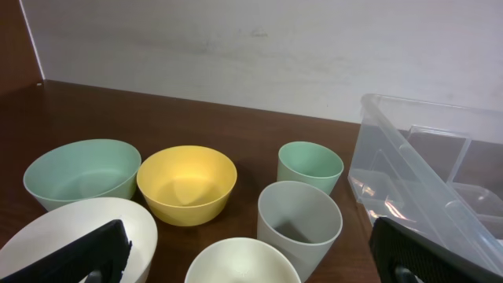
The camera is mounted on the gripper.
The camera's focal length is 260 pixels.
Operator: Which sideways direction, as seen in the image, moves the gripper away from the bowl near (x=187, y=175)?
Robot: Right
Operator: What horizontal direction, left or right, takes the container near (x=425, y=177) to the bowl near (x=187, y=175) in this picture?
Robot: Left
Operator: Is 600 mm forward too short, in the sense that the gripper's fingertips would stop short of the bowl near (x=187, y=175)?
Robot: No
Operator: Suppose the bowl near (x=187, y=175) doesn't move. Would the container near (x=425, y=177) have to travel farther from the camera or closer to the camera to reach it?
Robot: Farther
